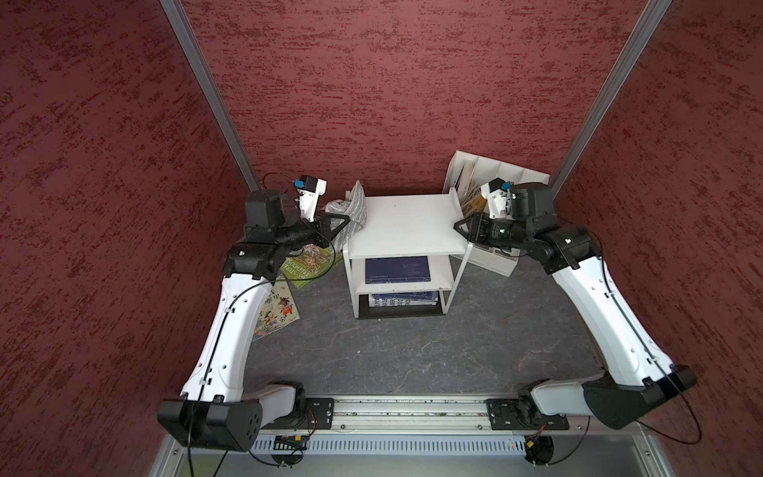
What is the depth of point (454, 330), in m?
0.900
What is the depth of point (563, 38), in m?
0.777
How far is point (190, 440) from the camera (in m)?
0.395
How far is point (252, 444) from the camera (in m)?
0.430
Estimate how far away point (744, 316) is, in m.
0.551
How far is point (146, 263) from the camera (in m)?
0.668
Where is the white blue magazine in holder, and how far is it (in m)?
(461, 165), 1.038 m
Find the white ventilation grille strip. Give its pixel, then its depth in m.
(263, 445), 0.715 m
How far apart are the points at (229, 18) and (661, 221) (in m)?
1.215
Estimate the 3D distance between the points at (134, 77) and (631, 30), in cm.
122.6
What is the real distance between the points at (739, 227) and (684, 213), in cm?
11.1
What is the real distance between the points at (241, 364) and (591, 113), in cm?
114.9
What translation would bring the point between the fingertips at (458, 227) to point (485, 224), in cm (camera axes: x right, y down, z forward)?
3.2, -0.3, -10.0
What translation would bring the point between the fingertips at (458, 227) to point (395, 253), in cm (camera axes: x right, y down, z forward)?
-15.3, 6.2, -4.0
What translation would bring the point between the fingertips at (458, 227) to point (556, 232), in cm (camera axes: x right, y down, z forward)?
11.1, 1.6, -22.2
